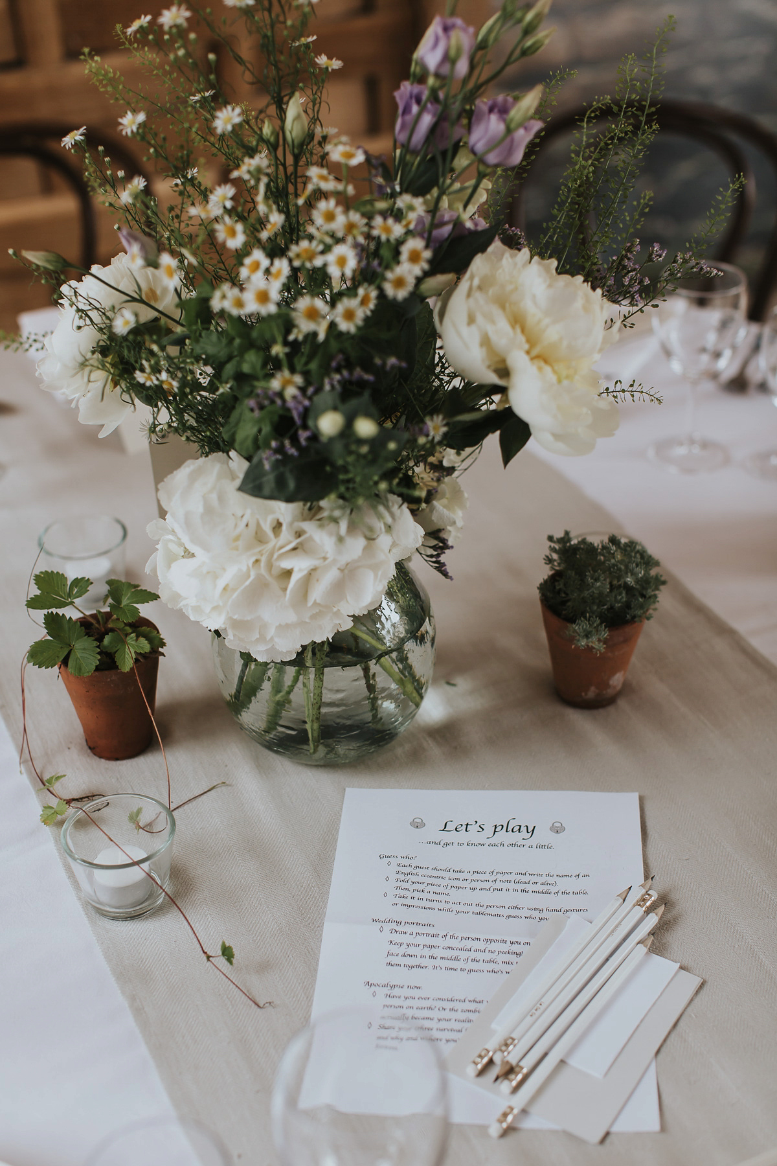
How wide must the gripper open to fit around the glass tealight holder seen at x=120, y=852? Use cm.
6.7
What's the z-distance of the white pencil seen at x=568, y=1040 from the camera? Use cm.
82.1
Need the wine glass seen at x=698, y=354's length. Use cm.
19.5
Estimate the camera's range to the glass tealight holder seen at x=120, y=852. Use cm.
91.4
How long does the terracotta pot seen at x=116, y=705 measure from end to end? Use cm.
10.5
